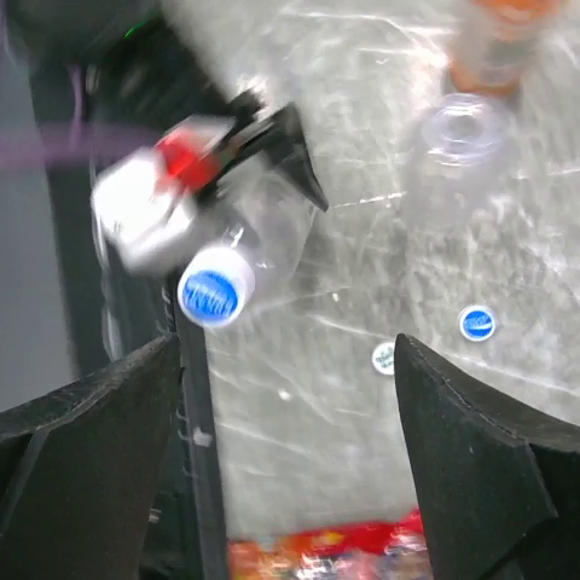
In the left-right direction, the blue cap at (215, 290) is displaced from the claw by 3.2 centimetres to the left.
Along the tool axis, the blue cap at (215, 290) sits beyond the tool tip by 4.6 centimetres.
